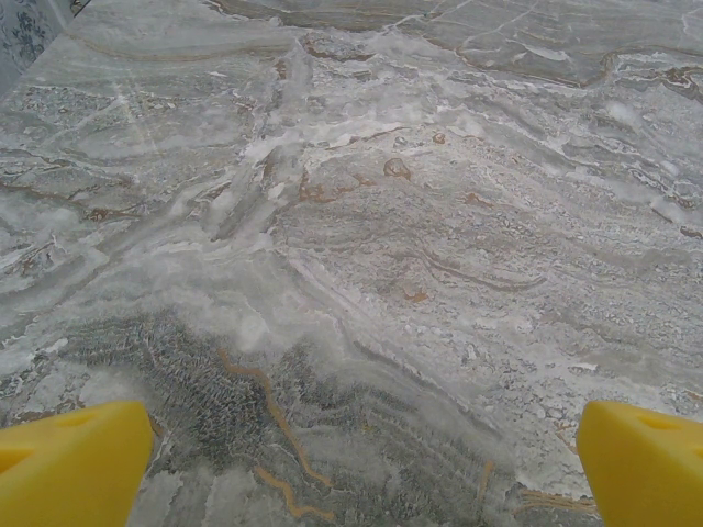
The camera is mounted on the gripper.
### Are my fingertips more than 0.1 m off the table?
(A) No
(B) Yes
(A)

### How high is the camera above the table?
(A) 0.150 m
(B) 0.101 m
(A)

